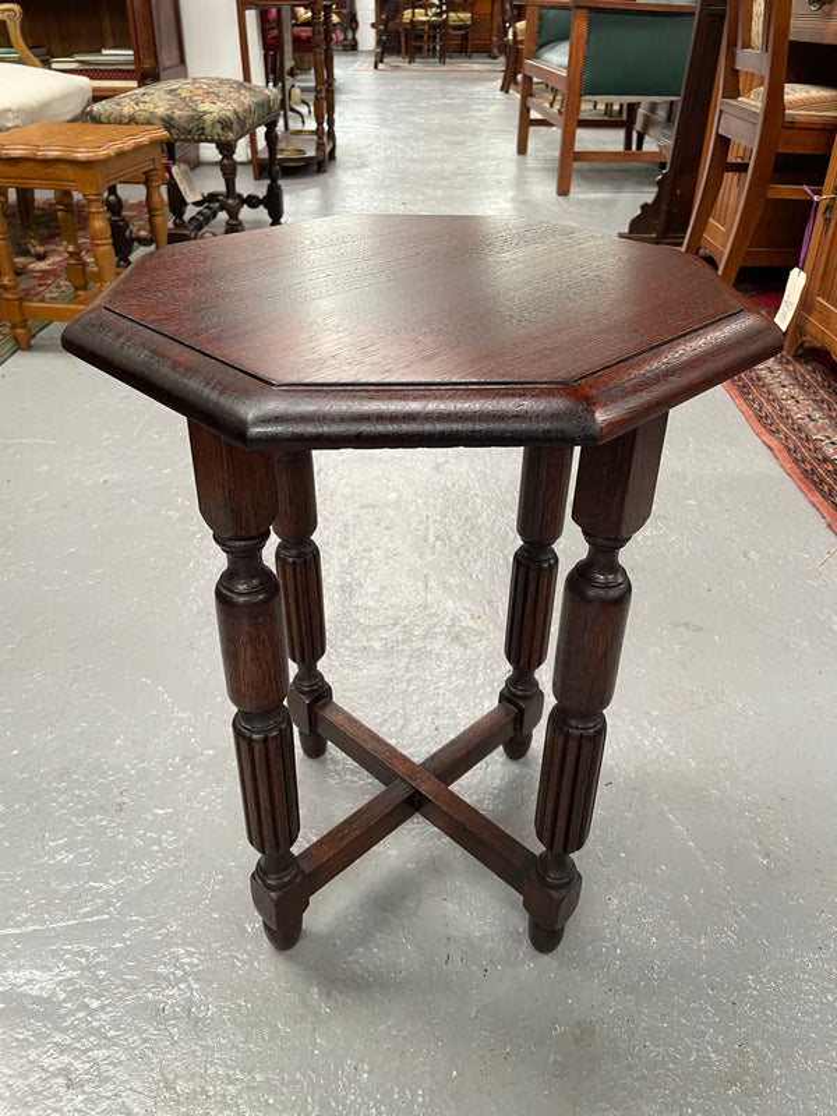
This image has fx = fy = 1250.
need width of the turned wooden stool leg at x=586, y=667
(A) 1.3 in (B) 1.9 in (C) 2.7 in
B
What is the longest dimension of the floral tapestry cushion?
(A) 18.7 in (B) 10.3 in
A
In this picture, how far from the camera is the turned wooden stool leg at x=586, y=667?
(A) 20.0 in (B) 39.8 in (C) 10.1 in
B
Teleop here, how wide is the table foot at x=279, y=899 so I can set the jaws?
(A) 3.8 in (B) 7.3 in (C) 2.0 in (D) 1.0 in
C
